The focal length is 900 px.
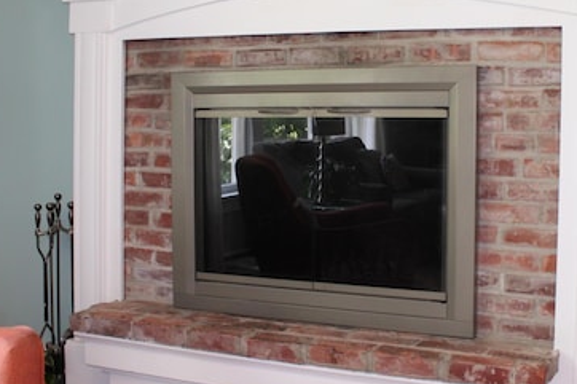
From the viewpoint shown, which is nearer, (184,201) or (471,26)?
(471,26)

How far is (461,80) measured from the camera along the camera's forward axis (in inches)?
109

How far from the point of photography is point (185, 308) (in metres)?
3.32

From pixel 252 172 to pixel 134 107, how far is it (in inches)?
22.3

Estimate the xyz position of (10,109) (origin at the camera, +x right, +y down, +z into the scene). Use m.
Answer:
(-1.16, -0.35, 3.88)

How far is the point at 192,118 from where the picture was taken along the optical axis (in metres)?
3.27

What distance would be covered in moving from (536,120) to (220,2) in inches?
46.3

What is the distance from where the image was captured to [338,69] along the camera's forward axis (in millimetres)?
2952

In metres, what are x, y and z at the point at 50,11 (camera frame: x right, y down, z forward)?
(-0.96, -0.73, 3.75)

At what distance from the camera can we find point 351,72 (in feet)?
9.62

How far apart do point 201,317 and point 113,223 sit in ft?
1.86

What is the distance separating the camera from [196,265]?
10.8 ft

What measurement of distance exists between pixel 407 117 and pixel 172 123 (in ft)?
2.96

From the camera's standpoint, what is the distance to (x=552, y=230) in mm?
2718

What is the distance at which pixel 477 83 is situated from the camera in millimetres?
2767

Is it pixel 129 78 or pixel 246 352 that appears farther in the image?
pixel 129 78

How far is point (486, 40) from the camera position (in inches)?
109

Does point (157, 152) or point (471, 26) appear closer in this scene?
point (471, 26)

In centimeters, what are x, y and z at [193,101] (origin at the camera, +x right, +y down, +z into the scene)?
(-34, -32, 326)

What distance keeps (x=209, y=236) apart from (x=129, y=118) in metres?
0.55

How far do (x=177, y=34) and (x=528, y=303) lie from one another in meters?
1.55
